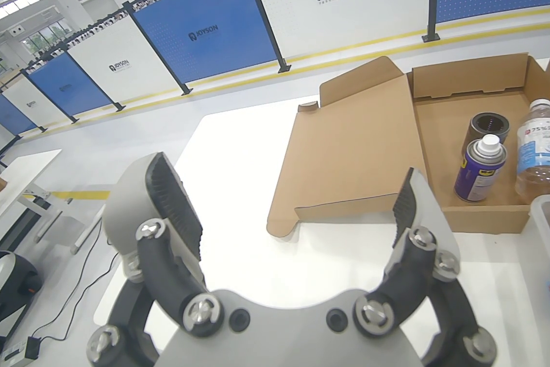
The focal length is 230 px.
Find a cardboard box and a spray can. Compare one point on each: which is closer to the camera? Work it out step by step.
Cardboard box: at (377, 121), depth ~ 43.7 cm
Spray can: at (485, 155), depth ~ 27.2 cm
Comparison: 27.2 < 43.7
Answer: spray can
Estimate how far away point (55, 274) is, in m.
1.627
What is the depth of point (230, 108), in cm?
250.7
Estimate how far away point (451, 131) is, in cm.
42.5
